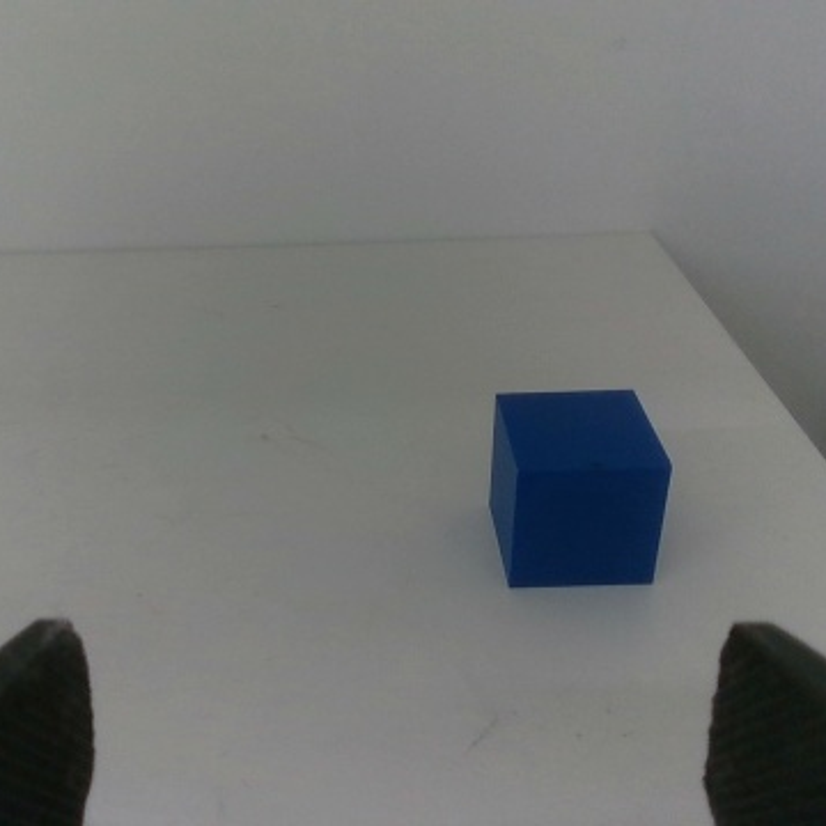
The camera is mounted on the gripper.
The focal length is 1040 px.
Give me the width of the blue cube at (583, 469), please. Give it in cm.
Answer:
6.2
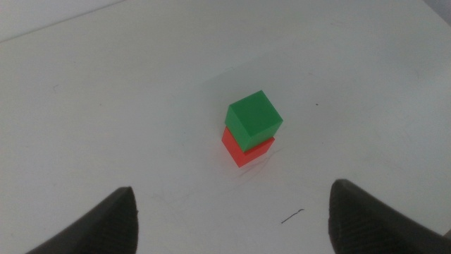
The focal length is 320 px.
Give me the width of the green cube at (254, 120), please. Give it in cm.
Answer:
6.2
